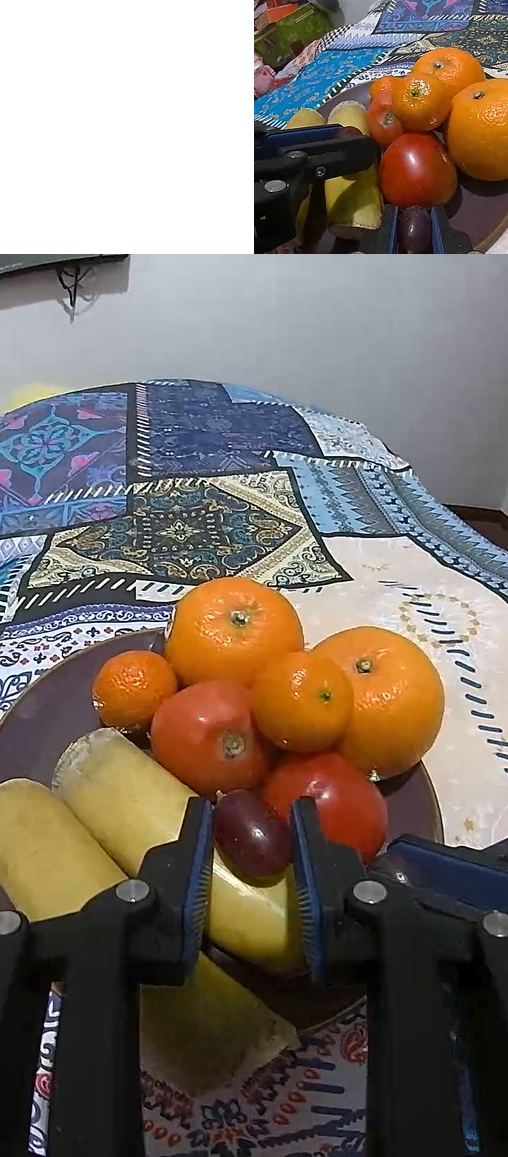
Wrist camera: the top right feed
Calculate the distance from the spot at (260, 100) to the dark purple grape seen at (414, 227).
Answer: The estimated distance from the dark purple grape seen at (414, 227) to the spot at (260, 100) is 14.5 inches.
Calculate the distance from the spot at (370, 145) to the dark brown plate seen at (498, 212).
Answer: The estimated distance from the dark brown plate seen at (498, 212) to the spot at (370, 145) is 3.2 inches.
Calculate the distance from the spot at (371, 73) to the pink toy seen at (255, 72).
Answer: The estimated distance from the pink toy seen at (255, 72) to the spot at (371, 73) is 32.0 inches.
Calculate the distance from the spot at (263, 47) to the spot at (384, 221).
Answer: The estimated distance from the spot at (384, 221) to the spot at (263, 47) is 66.0 inches.
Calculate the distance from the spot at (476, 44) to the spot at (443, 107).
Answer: The estimated distance from the spot at (443, 107) to the spot at (476, 44) is 9.5 inches.
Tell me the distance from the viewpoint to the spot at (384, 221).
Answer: From the lens, the spot at (384, 221) is about 3.8 inches away.
